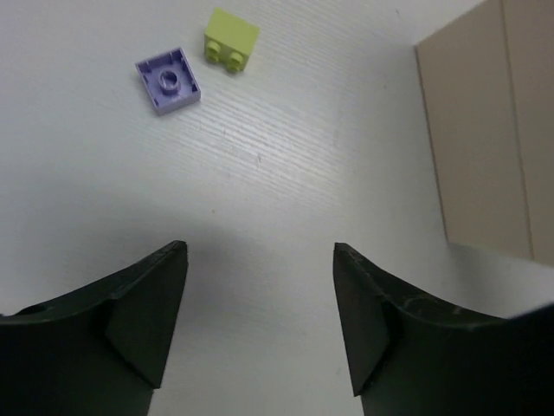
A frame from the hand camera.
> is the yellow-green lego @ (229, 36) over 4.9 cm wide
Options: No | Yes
No
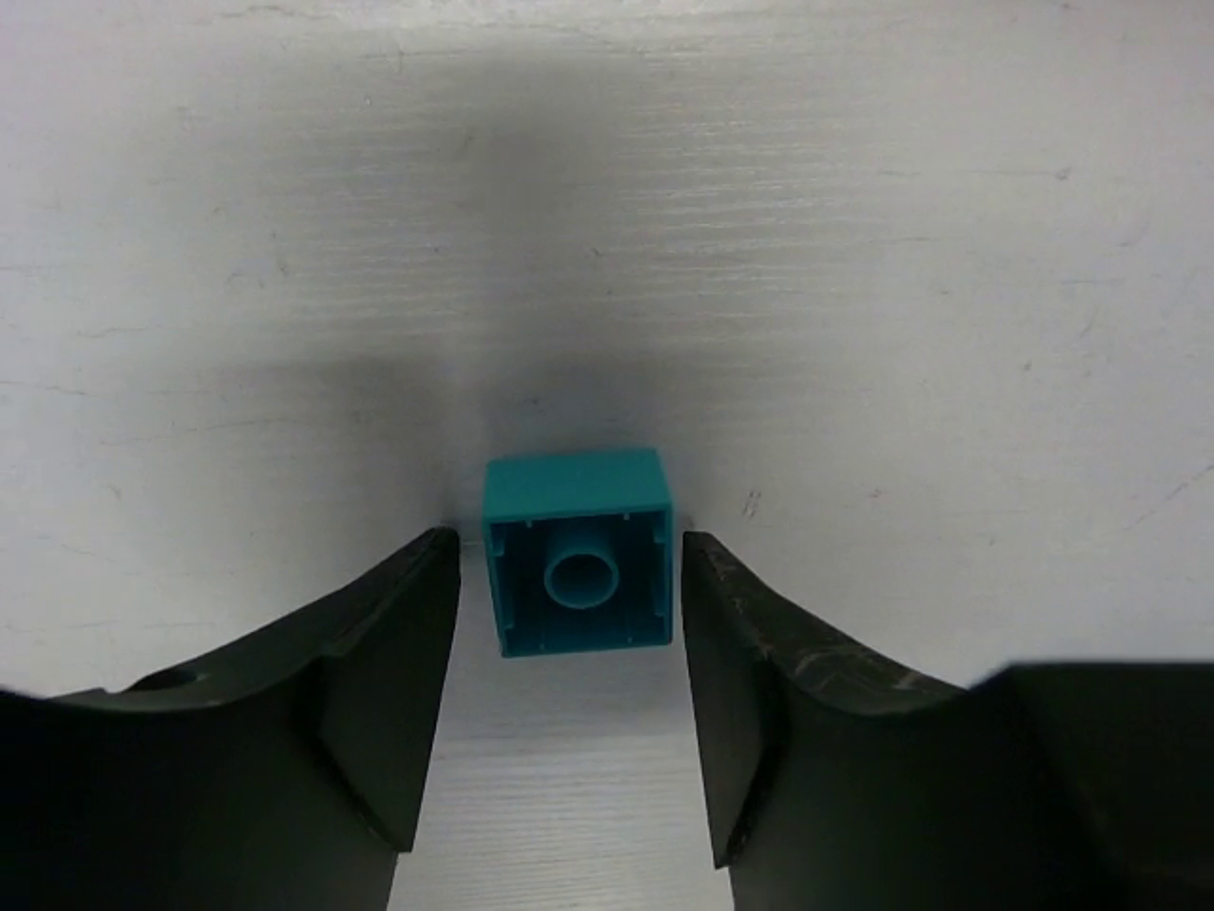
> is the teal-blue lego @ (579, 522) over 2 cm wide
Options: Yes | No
Yes
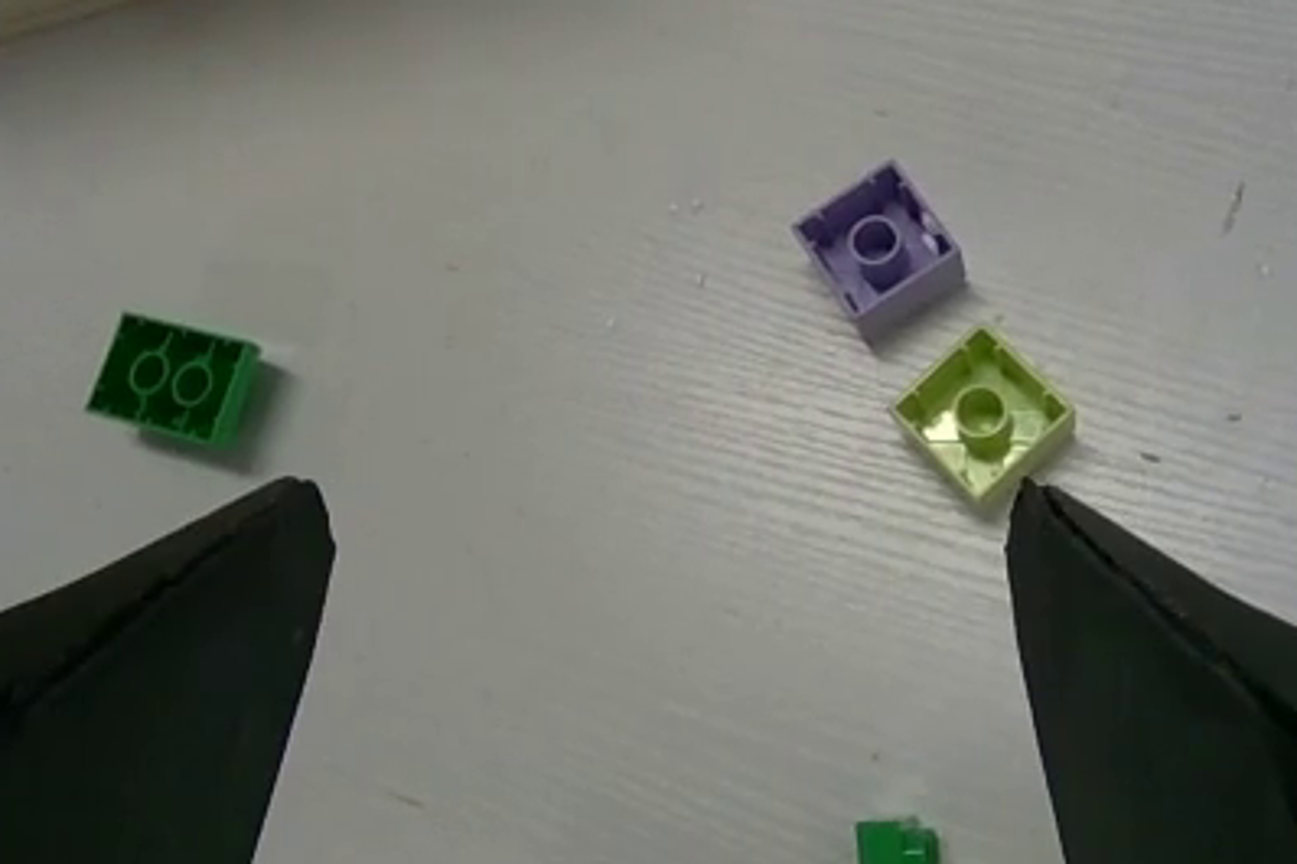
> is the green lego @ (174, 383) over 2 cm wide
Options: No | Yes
Yes
